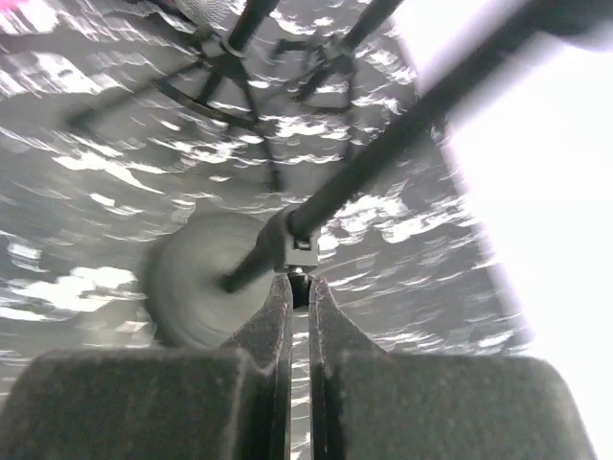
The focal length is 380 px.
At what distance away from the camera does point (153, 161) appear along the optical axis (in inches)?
11.38

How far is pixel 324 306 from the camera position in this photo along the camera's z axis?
0.107 metres

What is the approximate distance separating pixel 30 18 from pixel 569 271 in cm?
62.5

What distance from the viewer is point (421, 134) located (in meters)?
0.118

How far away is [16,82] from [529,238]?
0.586 m

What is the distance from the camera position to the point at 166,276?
0.262 metres

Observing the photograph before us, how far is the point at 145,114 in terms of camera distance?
0.298m

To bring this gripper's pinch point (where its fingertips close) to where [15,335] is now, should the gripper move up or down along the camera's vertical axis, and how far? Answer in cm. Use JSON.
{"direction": "down", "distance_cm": 3.7}

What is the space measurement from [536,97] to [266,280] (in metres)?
0.455

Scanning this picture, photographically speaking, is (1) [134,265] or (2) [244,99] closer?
(1) [134,265]

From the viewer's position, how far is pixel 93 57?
289 millimetres

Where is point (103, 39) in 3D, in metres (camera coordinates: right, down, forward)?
(-0.163, -0.156, 0.299)

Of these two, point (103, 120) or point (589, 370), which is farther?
point (589, 370)

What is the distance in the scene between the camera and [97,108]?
0.276 metres

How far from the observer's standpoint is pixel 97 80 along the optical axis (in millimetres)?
284

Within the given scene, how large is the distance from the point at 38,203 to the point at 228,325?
0.147 m

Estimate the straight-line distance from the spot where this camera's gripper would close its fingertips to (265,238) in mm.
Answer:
44

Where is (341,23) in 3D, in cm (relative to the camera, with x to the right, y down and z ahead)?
(4.8, -29.4, 52.1)

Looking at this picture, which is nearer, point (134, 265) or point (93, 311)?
point (93, 311)

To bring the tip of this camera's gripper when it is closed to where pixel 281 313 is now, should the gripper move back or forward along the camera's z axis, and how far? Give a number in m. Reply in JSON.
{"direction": "back", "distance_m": 0.047}

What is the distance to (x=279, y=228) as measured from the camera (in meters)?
0.169

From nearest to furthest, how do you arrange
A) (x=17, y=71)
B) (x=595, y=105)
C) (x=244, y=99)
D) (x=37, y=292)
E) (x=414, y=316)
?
1. (x=37, y=292)
2. (x=17, y=71)
3. (x=244, y=99)
4. (x=414, y=316)
5. (x=595, y=105)

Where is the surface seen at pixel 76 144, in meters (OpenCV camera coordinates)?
(-0.161, -0.062, 0.259)

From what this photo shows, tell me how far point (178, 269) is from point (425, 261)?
0.294 meters

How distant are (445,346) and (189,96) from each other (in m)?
0.366

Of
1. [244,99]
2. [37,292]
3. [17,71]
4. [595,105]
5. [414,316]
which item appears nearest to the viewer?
[37,292]

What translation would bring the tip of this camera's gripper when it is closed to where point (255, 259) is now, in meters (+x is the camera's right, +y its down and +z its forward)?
(-0.030, -0.004, 0.079)
